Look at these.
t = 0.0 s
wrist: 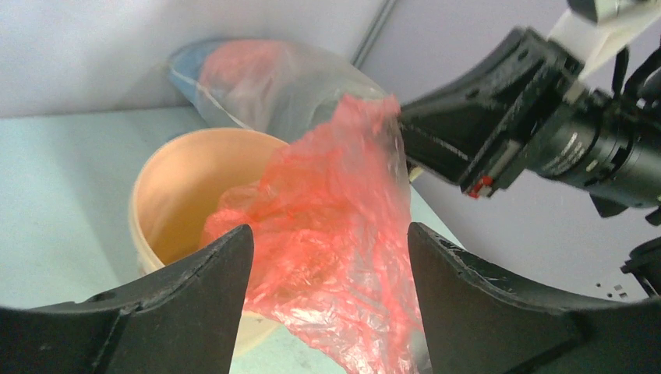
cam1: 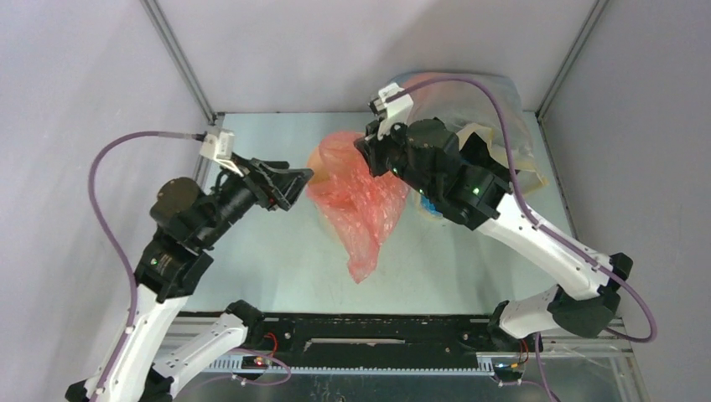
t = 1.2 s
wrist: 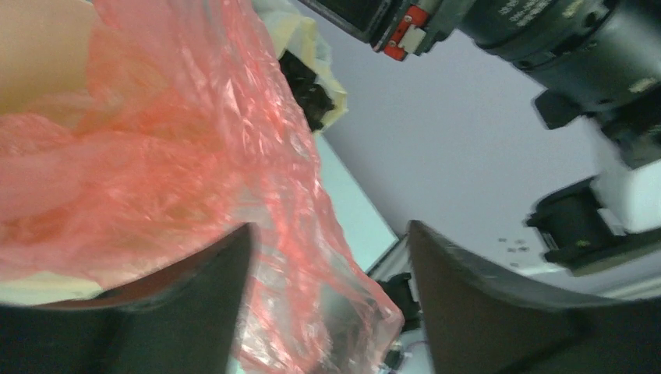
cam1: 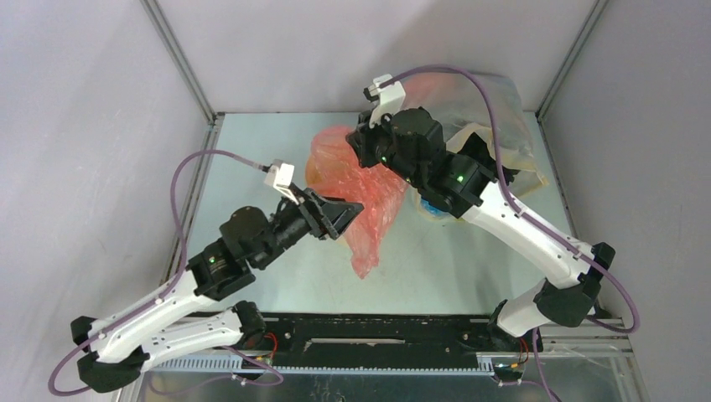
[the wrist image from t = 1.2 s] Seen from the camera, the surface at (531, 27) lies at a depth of 13.4 centimetres.
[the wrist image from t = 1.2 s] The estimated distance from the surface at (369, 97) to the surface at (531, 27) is 70.4 centimetres.
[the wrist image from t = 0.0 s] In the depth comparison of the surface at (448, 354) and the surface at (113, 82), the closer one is the surface at (448, 354).
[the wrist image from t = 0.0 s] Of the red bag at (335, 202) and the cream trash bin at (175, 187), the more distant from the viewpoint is the cream trash bin.
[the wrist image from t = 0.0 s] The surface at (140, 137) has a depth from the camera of 65.4 centimetres.
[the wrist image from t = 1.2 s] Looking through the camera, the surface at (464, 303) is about 8.7 centimetres away.
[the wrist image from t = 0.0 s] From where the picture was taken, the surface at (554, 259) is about 77.7 centimetres away.
